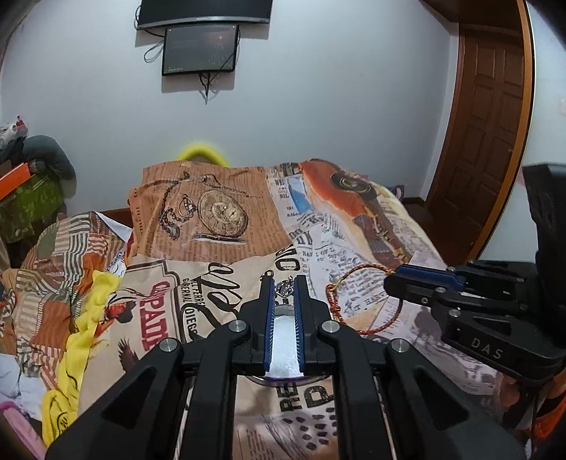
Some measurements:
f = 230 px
Prompt: Does the point at (208, 254) lie beyond 1000 mm of the camera? Yes or no?
Response: no

Prompt: Out of the point at (422, 67) and the point at (392, 253), which is closer in? Reply in plain English.
Response: The point at (392, 253) is the nearer one.

Prompt: Check which of the point at (370, 156) and the point at (117, 163) is farther from the camera. Reply in plain English.
Response: My answer is the point at (370, 156).

Prompt: Of the point at (428, 123) and the point at (302, 33), which lies nearer to the camera? Reply in plain English.
Response: the point at (302, 33)

Prompt: Find the distance between the point at (370, 156) and the point at (302, 33). (Unit: millimeters) No need to be exact. Reply in plain English.
Response: Best guess: 1041 mm.

Prompt: Say how far the point at (208, 254) is from the point at (422, 67). (Unit: millimeters) No need to be exact. Reply in plain English.
Response: That's roughly 2045 mm.

Prompt: What is the distance between the point at (428, 123) and the point at (392, 253), measured point to point? (Unit: millimeters) No need to be exact. Reply in plain English.
Response: I'd say 1831 mm.

